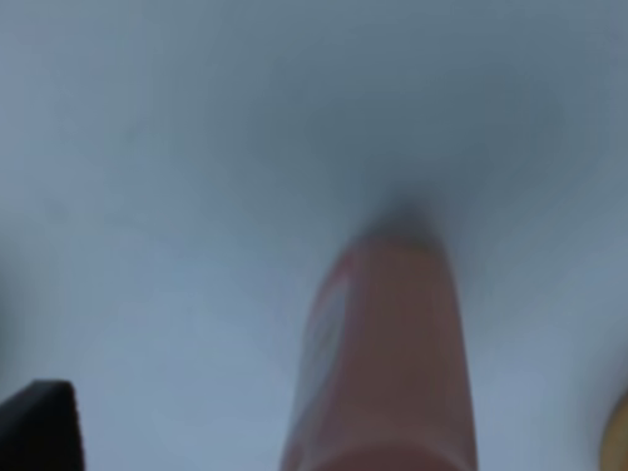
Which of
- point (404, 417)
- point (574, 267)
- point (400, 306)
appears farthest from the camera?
point (574, 267)

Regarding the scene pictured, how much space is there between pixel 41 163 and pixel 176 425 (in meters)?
0.078

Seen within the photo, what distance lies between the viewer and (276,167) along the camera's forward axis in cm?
18.8

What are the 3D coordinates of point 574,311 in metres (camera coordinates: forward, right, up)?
(0.193, 0.067, -0.019)

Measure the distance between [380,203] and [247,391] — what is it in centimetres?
6.3

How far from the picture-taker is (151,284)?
19.9 centimetres

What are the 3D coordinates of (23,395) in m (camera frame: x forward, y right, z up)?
(0.113, -0.042, -0.023)

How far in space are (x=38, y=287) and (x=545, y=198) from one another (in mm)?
132

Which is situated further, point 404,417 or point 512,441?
point 512,441

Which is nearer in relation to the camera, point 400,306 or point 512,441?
point 400,306

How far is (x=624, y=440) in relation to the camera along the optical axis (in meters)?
0.193

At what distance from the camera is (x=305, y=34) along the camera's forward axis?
0.178 metres

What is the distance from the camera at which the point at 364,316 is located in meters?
0.156

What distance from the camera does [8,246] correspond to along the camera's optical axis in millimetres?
199

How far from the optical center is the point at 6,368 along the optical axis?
0.209m

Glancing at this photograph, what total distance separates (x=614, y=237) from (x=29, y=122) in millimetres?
147

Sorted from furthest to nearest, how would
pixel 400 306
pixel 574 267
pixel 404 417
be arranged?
1. pixel 574 267
2. pixel 400 306
3. pixel 404 417

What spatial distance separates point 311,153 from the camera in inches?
7.32

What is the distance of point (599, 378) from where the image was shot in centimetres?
19.8

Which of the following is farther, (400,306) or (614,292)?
(614,292)

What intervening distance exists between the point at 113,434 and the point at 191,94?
0.097 metres

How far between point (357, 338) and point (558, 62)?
83 millimetres

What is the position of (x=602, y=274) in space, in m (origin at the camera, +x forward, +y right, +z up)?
(0.190, 0.073, -0.010)
